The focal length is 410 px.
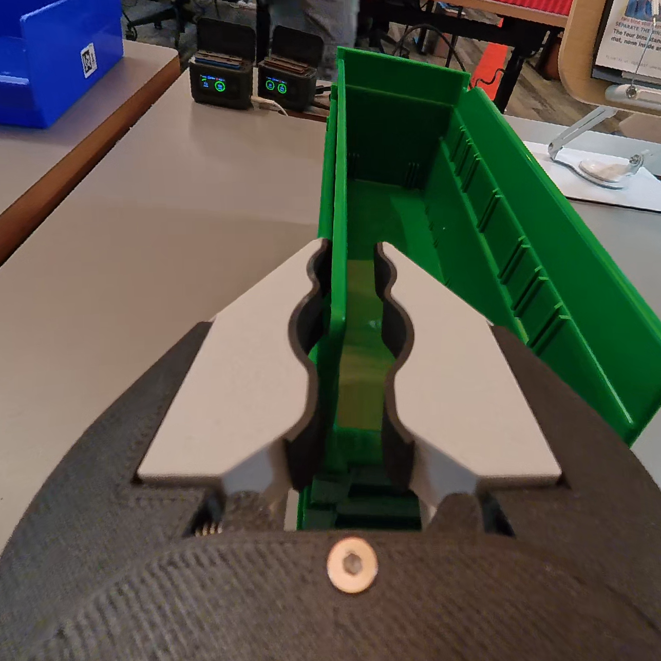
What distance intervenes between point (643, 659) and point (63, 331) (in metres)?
0.316

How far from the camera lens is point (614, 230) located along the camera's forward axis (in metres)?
0.472

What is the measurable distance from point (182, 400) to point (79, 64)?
0.567 metres

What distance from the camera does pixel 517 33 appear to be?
1528mm

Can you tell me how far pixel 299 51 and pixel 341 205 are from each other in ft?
1.784

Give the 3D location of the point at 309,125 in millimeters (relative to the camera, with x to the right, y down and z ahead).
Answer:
(-28, -287, 542)

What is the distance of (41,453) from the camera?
0.235 metres

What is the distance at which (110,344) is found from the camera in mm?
282

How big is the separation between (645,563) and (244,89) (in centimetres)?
60.1

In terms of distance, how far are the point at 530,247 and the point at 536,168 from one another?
0.044 m

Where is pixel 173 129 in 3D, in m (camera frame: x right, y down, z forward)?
(-0.185, -0.243, 0.481)

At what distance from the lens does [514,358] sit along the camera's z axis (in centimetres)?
8.4

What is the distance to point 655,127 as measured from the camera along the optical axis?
7.379ft

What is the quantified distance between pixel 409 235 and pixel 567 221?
150mm

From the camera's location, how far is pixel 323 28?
129.3 cm

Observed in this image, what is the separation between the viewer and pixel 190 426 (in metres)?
0.076

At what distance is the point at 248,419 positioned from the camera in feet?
0.249

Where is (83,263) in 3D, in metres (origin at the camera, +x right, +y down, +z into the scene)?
(-0.186, -0.055, 0.324)
